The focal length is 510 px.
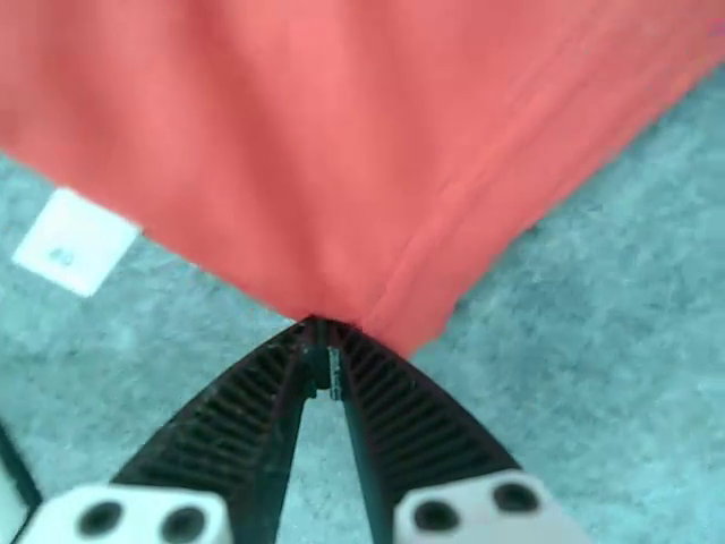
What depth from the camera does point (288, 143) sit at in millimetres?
127

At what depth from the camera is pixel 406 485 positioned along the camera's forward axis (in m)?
0.082

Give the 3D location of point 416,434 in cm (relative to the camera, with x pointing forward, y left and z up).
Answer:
(9.3, -1.1, -3.1)

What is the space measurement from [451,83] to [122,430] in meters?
0.145

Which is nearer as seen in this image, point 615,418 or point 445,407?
point 445,407

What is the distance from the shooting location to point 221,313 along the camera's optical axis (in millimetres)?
147

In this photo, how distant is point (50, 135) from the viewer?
124 millimetres

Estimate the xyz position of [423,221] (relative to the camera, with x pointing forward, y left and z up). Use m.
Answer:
(0.134, -0.017, 0.011)

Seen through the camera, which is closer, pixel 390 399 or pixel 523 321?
pixel 390 399

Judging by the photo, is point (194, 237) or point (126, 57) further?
point (194, 237)

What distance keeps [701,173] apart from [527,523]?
9.9 centimetres

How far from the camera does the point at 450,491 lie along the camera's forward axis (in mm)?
77

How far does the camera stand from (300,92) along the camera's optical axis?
4.75 inches

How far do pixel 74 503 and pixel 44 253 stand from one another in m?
0.088

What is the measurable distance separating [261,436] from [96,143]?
83 millimetres

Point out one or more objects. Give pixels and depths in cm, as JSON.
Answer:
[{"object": "red shirt", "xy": [340, 136], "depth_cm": 12.6}]

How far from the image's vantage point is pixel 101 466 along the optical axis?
0.174 metres

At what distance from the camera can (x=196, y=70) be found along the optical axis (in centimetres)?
11.8
